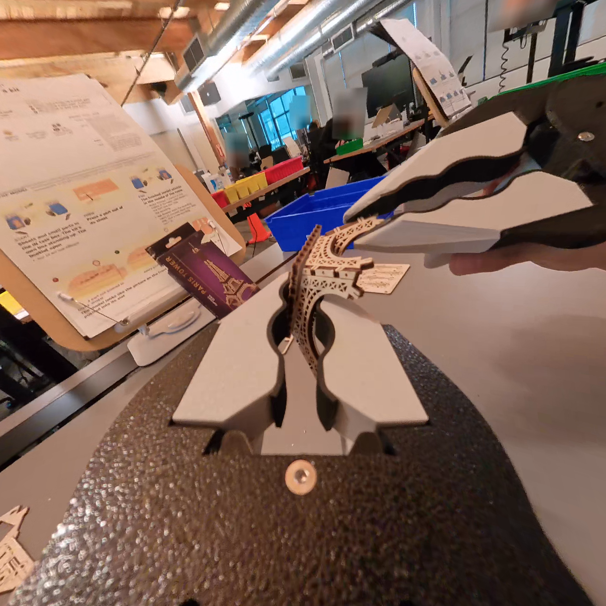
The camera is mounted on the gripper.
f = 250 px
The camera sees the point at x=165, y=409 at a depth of 6.6 cm.
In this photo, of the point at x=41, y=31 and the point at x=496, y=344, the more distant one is the point at x=41, y=31.
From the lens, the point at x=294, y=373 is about 32.7 cm away.
